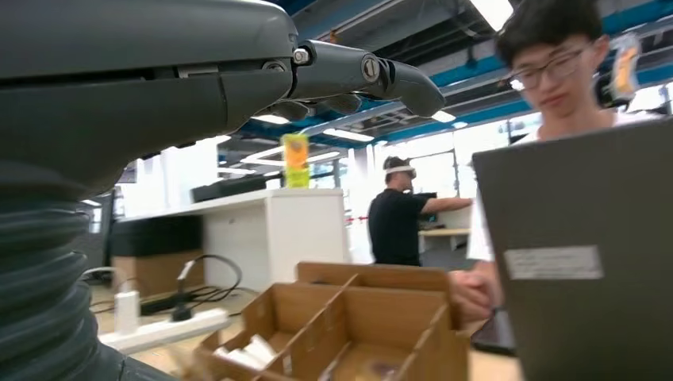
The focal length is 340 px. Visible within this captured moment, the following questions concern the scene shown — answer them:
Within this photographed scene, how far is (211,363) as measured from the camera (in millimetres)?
278
